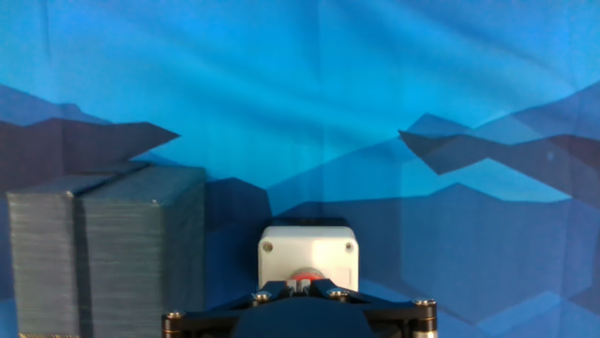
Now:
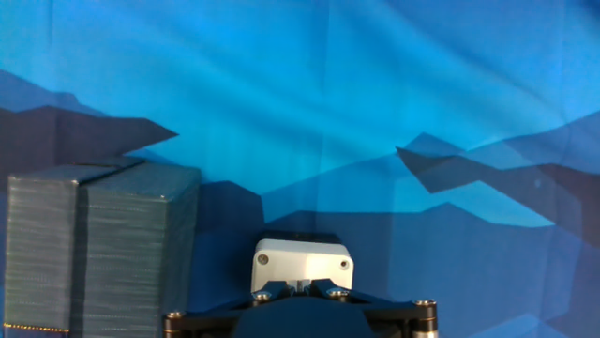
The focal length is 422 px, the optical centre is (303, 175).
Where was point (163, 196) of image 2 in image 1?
[155, 201]
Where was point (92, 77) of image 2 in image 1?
[91, 86]
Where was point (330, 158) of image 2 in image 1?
[332, 147]
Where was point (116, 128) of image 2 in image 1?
[120, 133]
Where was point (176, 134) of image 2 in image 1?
[178, 135]
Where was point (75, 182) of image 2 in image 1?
[69, 194]
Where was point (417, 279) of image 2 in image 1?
[430, 262]
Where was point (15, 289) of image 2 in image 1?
[24, 300]
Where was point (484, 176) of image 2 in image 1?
[492, 153]
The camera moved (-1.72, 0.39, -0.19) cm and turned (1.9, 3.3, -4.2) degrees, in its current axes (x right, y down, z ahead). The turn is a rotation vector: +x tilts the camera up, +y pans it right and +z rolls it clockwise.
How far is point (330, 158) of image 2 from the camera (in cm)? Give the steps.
In image 1: (332, 147)
Lens distortion: small
Without the rotation = (332, 147) rotated by (-1.9, -3.3, 4.2) degrees = (309, 162)
Disparity in x = 309 − 330 = -21 px
Pixels from centre = 309 − 303 = 6 px
Depth = (focal length × move right − pixels from centre × move ahead) ÷ disparity = (422 × (-1.72) − 6 × (-0.19)) ÷ (-21) = (-725.84 − (-1.14)) ÷ (-21) = -724.7 ÷ (-21) = 34.5 cm
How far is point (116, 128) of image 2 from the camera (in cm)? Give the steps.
In image 1: (120, 133)
Lens distortion: small
Without the rotation = (120, 133) rotated by (-1.9, -3.3, 4.2) degrees = (94, 132)
Disparity in x = 94 − 116 = -22 px
Pixels from centre = 94 − 303 = -209 px
Depth = (focal length × move right − pixels from centre × move ahead) ÷ disparity = (422 × (-1.72) − (-209) × (-0.19)) ÷ (-22) = (-725.84 − 39.71) ÷ (-22) = -765.55 ÷ (-22) = 34.8 cm
